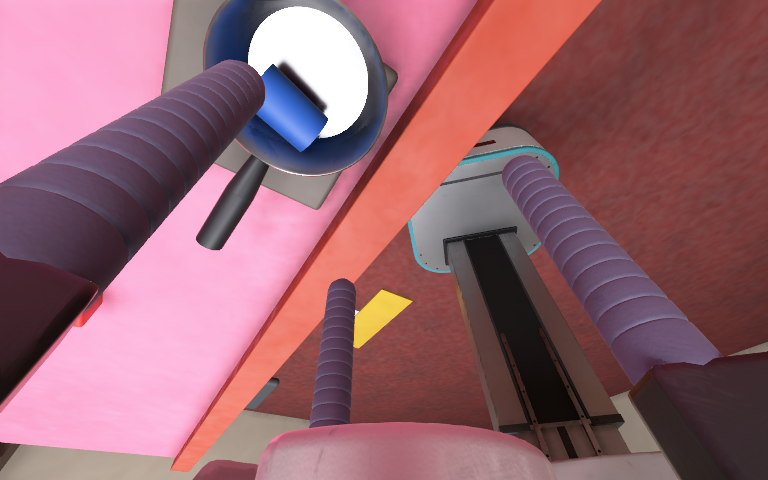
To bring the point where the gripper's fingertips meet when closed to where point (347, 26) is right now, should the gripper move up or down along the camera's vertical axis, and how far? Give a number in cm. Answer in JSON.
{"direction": "up", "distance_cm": 12.3}

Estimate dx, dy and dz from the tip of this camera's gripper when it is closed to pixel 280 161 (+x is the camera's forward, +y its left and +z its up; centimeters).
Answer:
(9.4, 7.8, 4.1)

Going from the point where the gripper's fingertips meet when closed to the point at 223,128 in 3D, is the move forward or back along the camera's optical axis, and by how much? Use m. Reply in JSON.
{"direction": "back", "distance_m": 0.067}

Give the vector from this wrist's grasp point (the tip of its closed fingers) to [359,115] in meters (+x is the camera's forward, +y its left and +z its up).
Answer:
(0.108, 0.016, 0.084)

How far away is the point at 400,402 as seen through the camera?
2.86 metres

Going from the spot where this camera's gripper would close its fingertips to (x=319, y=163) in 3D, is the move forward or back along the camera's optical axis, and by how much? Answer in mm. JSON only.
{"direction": "forward", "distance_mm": 102}

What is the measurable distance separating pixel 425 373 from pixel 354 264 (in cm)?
239.0

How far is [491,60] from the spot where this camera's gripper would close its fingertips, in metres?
0.15

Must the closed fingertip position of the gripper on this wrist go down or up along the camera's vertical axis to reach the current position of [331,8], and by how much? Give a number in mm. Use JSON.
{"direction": "up", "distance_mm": 120}

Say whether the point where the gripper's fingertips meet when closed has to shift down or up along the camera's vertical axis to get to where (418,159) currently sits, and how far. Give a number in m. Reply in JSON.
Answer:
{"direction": "up", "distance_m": 0.049}

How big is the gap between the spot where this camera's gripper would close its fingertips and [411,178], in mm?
138

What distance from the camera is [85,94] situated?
0.24 m

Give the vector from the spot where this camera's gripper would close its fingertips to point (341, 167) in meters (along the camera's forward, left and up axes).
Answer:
(0.093, 0.029, 0.036)

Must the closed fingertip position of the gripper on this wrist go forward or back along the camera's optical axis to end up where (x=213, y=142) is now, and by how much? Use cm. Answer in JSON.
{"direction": "back", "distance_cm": 7.2}

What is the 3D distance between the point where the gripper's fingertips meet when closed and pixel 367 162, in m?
0.17

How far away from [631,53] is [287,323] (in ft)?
4.16

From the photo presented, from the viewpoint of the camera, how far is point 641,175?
4.007ft

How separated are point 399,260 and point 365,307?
0.43m

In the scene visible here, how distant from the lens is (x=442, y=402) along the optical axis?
2.90 m

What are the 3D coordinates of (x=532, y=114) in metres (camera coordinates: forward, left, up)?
(1.037, -0.530, 0.448)
